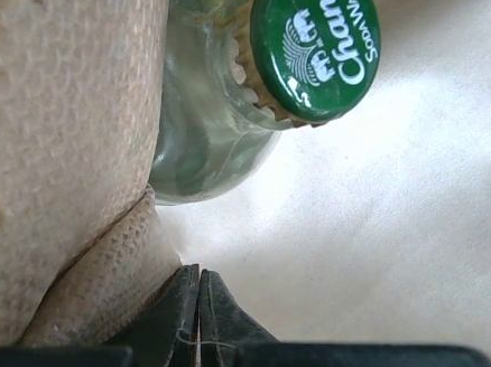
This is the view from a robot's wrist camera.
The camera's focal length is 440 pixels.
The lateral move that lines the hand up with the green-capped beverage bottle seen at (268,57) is 1.3 cm to the right.
